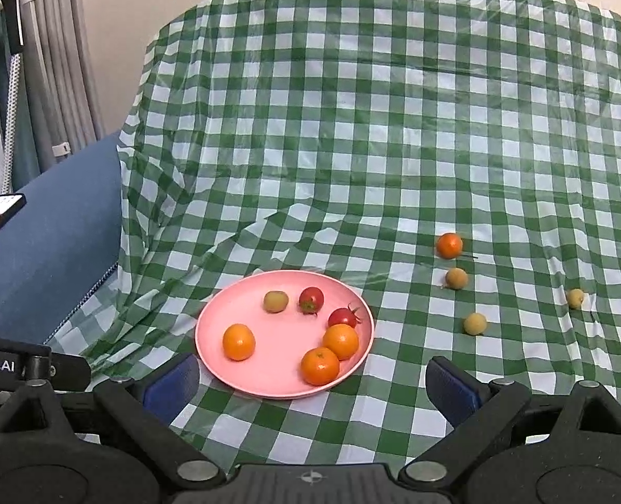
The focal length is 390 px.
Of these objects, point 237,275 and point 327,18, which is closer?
point 237,275

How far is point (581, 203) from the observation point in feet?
1.784

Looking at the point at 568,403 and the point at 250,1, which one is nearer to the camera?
the point at 568,403

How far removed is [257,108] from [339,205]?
9.40 inches

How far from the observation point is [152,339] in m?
0.416

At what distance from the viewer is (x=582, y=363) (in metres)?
0.353

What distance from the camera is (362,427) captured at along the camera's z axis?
0.331m

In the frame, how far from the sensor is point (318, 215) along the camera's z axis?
0.645m

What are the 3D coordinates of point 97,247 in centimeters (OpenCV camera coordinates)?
(-28.5, -0.9, 46.6)

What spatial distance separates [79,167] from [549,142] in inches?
31.23

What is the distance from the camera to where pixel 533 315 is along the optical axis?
0.441 m

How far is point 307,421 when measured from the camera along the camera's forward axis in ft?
1.124

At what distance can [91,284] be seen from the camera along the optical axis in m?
0.458

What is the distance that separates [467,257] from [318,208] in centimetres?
26.2

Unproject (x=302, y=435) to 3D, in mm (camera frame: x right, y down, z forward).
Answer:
(-7, 169, 330)

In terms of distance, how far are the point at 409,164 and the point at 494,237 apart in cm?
19.4

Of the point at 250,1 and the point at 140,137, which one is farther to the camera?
the point at 250,1
